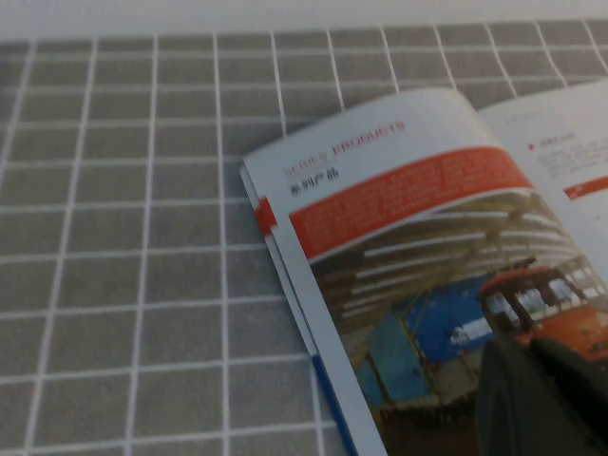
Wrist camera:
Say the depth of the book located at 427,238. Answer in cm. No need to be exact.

34 cm

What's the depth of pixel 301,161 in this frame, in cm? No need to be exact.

38 cm

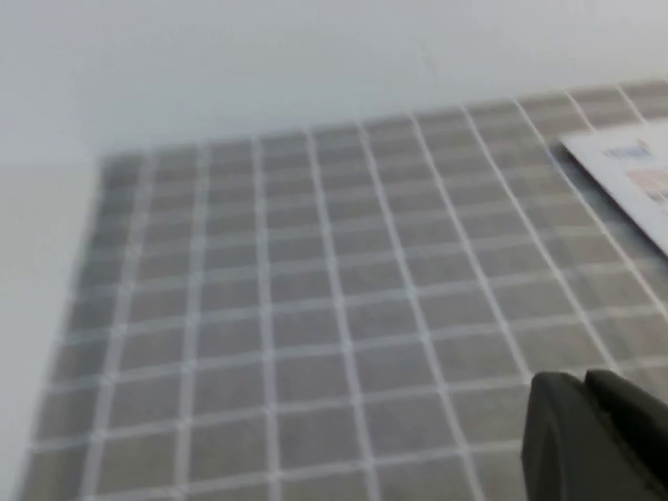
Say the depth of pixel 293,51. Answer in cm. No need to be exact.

54 cm

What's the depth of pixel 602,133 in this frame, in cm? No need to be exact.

54 cm

